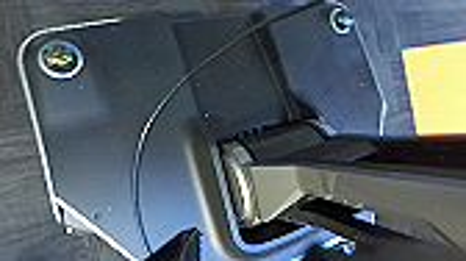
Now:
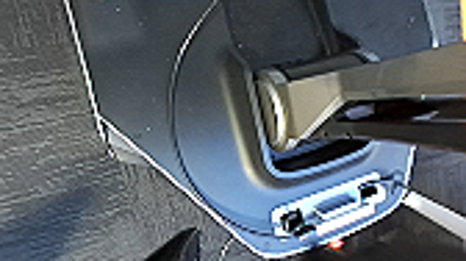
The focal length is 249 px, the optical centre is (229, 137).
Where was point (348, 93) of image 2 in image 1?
[305, 188]
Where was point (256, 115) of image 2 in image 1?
[223, 188]
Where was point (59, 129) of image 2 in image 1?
[12, 193]
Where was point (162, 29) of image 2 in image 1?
[126, 103]
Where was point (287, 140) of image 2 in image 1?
[253, 217]
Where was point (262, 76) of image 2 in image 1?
[227, 151]
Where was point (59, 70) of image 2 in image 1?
[15, 131]
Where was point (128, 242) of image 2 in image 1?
out of view
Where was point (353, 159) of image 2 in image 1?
hidden
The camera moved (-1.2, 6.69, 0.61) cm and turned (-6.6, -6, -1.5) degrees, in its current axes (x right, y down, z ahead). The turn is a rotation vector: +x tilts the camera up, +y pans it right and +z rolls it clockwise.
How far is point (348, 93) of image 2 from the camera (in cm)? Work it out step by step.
In image 1: (305, 188)
Lens distortion: small
With the camera's turn undone = (305, 188) rotated by (6.6, 6, 1.5) degrees = (332, 162)
Parallax in y = 162 - 93 = 69 px
Pixels from centre = 162 - 137 = 25 px
Depth = (focal length * move down - pixels from centre * move ahead) / parallax = (249 * 6.69 - 25 * 0.61) / 69 = (1665.81 - 15.25) / 69 = 1650.56 / 69 = 23.9 cm
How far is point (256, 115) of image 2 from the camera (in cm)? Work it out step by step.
In image 1: (223, 188)
Lens distortion: small
With the camera's turn undone = (223, 188) rotated by (6.6, 6, 1.5) degrees = (248, 159)
Parallax in y = 159 - 115 = 44 px
Pixels from centre = 159 - 137 = 22 px
Depth = (focal length * move down - pixels from centre * move ahead) / parallax = (249 * 6.69 - 22 * 0.61) / 44 = (1665.81 - 13.42) / 44 = 1652.39 / 44 = 37.6 cm
